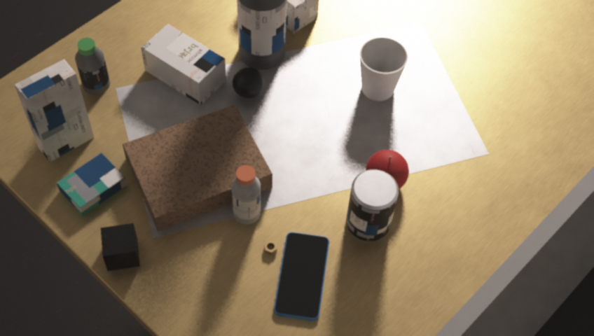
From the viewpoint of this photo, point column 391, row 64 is 1.6 m away.
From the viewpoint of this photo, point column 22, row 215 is 2.3 m away.
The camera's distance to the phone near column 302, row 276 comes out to 1.4 m.
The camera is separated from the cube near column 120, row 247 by 1.3 m.
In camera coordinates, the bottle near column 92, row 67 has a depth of 1.5 m.
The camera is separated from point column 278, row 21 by 1.5 m.
